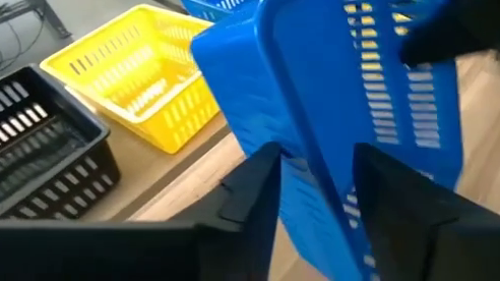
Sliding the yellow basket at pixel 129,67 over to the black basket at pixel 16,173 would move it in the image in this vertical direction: down.
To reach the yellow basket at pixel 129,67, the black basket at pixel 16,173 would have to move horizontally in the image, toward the right.
